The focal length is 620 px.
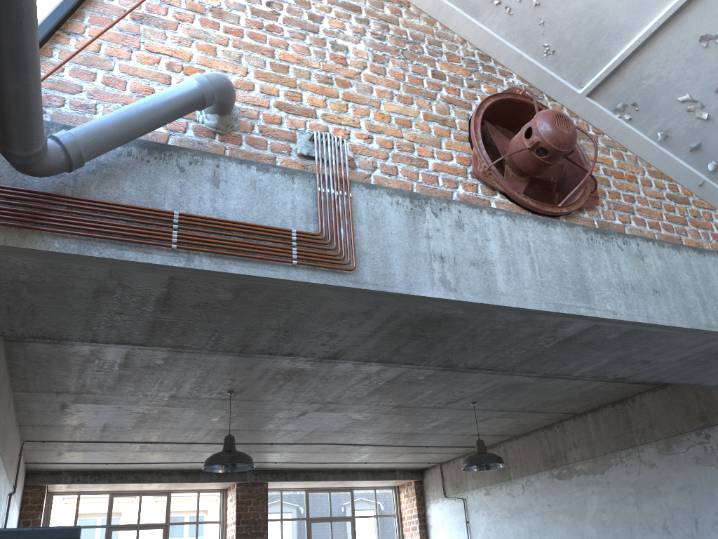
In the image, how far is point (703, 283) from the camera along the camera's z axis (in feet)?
14.3

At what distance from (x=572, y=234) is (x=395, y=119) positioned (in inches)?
53.8

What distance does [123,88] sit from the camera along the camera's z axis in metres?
3.23

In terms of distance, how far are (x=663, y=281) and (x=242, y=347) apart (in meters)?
2.83

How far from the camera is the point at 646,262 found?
166 inches

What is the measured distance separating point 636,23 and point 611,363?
2.42m

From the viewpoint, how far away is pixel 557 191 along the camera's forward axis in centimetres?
472

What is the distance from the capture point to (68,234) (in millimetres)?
2670

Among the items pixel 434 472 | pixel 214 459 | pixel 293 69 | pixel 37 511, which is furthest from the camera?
pixel 434 472

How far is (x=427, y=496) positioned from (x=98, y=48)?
10.4m

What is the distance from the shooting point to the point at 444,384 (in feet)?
21.8

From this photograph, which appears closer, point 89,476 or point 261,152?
point 261,152

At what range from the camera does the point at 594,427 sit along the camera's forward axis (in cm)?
817

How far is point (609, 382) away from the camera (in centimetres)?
709

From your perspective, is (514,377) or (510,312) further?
(514,377)

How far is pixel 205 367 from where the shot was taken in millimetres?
5585

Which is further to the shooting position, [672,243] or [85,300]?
[672,243]

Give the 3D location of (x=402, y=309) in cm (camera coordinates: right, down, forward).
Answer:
(24, 22, 345)

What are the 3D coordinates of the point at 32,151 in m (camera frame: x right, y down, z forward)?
(-1.24, -0.45, 2.36)

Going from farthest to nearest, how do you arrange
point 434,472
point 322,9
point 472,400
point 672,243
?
point 434,472 > point 472,400 > point 672,243 > point 322,9

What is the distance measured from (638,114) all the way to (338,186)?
267 cm

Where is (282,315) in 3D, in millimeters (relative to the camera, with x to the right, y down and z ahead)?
(-417, 252, 3410)

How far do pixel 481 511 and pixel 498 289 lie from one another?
7.73 metres
